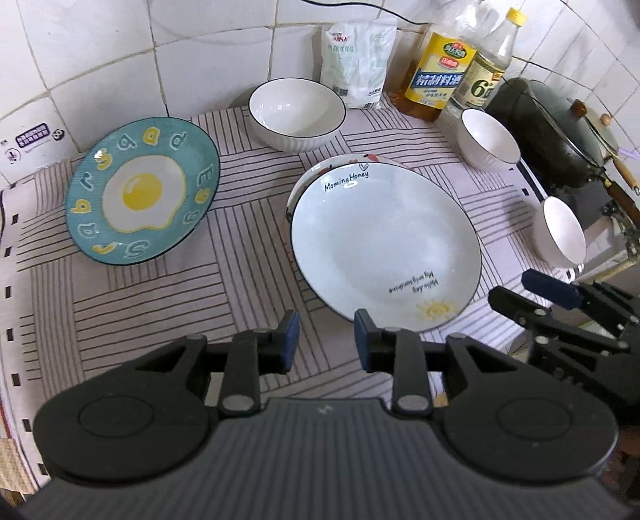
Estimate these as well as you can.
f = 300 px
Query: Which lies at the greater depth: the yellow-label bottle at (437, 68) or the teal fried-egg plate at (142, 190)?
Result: The yellow-label bottle, by depth.
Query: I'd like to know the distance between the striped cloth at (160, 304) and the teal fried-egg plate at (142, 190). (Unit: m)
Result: About 0.138 m, straight-line.
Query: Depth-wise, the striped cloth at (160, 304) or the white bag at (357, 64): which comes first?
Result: the striped cloth
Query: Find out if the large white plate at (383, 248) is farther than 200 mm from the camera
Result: yes
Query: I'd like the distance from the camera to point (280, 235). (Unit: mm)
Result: 317 mm.
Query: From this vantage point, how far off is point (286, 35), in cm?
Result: Roughly 31.8 cm from the viewpoint.
